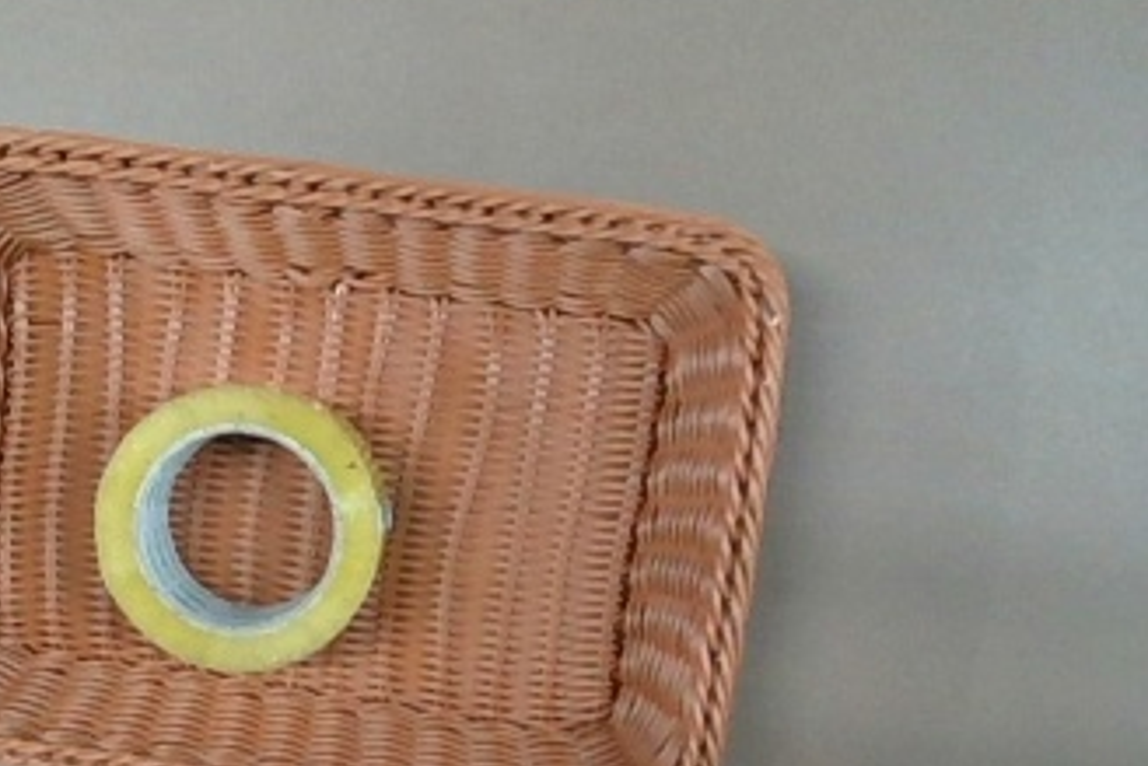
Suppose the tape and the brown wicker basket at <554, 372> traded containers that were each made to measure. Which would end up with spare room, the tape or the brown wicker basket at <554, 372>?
the tape
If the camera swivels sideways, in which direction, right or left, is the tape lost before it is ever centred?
right
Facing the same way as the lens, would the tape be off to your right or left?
left
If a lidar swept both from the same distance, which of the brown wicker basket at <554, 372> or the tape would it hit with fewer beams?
the tape
